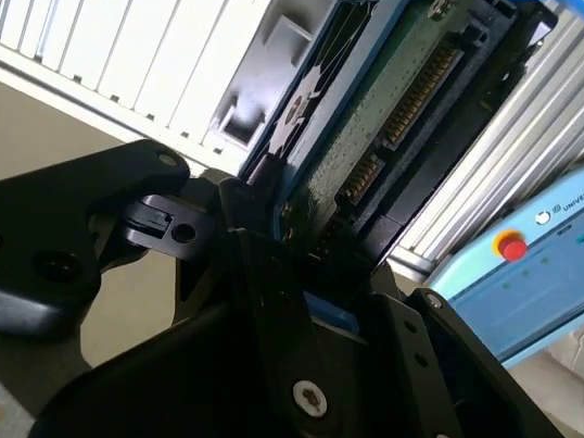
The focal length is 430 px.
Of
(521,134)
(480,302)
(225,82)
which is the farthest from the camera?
(480,302)

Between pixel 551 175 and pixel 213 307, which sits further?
pixel 551 175

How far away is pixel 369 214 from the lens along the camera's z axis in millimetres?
104

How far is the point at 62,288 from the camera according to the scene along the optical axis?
0.062m

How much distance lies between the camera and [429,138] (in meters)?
0.098

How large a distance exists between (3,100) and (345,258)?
140.8cm

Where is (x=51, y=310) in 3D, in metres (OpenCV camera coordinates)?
(-0.034, 0.013, 0.060)

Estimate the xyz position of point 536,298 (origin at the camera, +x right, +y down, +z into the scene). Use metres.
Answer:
(0.327, 0.106, 0.575)

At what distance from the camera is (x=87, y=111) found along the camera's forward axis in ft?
1.474

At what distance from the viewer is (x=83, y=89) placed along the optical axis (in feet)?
1.439

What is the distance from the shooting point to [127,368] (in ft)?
0.201

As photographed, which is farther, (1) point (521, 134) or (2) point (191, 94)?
(1) point (521, 134)

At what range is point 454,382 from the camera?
10.3cm

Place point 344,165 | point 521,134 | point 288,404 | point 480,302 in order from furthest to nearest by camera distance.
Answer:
1. point 480,302
2. point 521,134
3. point 344,165
4. point 288,404

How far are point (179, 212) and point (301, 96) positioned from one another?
0.076m

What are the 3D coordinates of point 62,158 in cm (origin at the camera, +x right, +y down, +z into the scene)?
(-69.6, -18.4, 127.4)

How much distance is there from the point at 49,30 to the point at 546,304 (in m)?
0.677

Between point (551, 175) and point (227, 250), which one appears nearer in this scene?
point (227, 250)

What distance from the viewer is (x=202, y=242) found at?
10.6cm

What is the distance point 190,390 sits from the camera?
63 mm

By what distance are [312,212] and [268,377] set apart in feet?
0.183

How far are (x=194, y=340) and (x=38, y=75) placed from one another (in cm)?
46.4

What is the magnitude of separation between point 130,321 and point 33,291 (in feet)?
5.384
